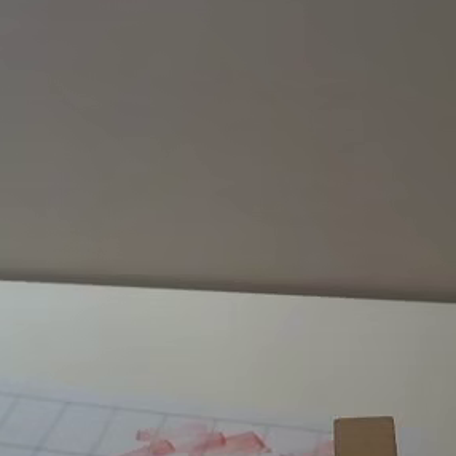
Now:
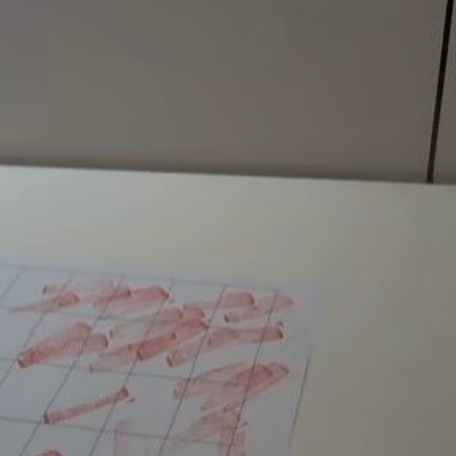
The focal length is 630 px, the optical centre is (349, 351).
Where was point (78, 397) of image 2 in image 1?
out of view
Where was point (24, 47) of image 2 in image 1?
[114, 177]
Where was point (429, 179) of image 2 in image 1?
out of view
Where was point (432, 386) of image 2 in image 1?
out of view
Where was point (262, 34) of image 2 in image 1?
[355, 168]
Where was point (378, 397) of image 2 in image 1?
out of view
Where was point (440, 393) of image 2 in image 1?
out of view
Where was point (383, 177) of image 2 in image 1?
out of view
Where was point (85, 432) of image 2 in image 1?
out of view
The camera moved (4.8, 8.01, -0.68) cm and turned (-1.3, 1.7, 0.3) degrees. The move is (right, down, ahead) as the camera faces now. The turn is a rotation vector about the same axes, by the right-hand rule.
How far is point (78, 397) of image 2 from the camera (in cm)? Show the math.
In image 1: out of view, so can't triangulate
Depth ≈ 32.5 cm
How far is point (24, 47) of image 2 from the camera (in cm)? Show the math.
In image 1: (114, 177)
Lens distortion: too large to triangulate
Depth ≈ 42.0 cm
